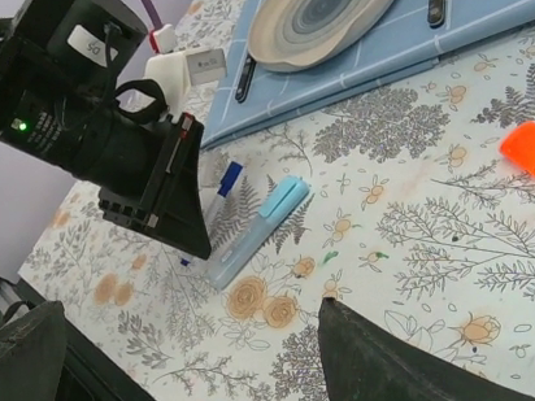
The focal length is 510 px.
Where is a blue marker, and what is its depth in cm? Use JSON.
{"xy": [292, 190], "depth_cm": 43.2}
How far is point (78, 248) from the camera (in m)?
0.683
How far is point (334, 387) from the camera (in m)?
0.131
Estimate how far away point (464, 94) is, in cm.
37.7
